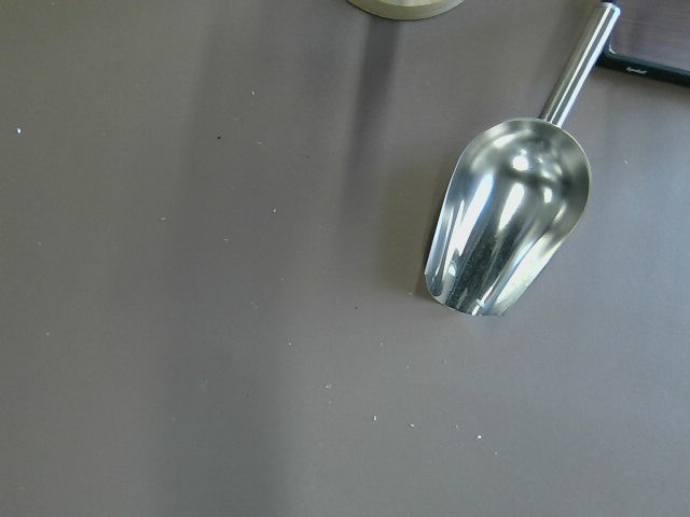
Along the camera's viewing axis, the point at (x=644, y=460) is 0.390 m out.
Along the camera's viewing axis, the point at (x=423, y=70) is 0.400 m out.
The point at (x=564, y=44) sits 0.408 m from the camera.
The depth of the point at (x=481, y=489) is 0.381 m.
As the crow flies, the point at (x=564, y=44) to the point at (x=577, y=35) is 0.014 m.
